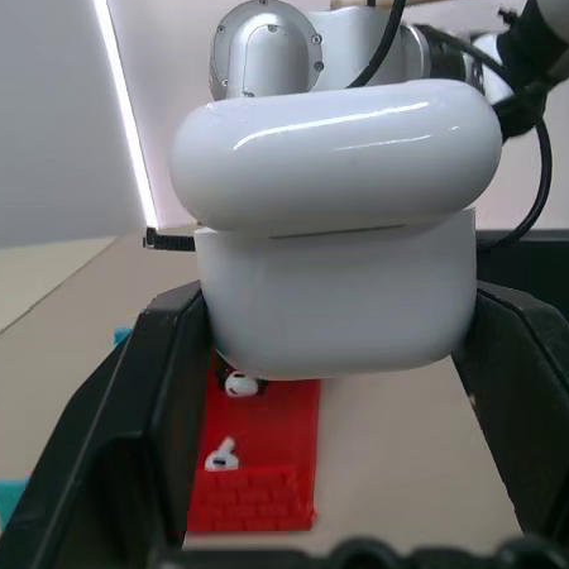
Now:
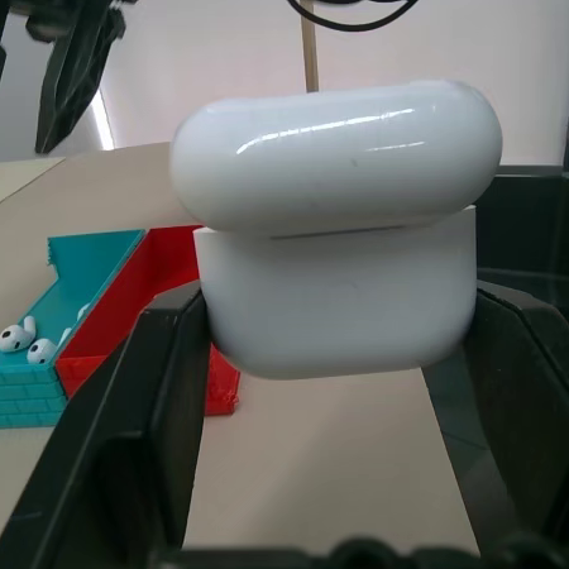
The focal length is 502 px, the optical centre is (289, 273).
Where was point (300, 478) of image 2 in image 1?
out of view
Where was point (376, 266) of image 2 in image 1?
moved
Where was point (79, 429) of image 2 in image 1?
on the gripper
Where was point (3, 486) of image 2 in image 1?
out of view
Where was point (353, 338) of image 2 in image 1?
moved
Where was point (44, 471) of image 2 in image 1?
on the gripper
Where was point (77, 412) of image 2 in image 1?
on the gripper
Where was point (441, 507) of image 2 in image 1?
out of view
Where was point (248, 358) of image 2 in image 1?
on the gripper
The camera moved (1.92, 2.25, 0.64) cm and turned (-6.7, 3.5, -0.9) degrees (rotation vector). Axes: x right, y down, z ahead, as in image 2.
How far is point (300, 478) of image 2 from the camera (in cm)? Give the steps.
Same point in image 1: out of view, so can't triangulate
Estimated depth ≈ 18.4 cm
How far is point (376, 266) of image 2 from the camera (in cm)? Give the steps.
Same point in image 1: it moved, so can't triangulate
Estimated depth ≈ 8.4 cm
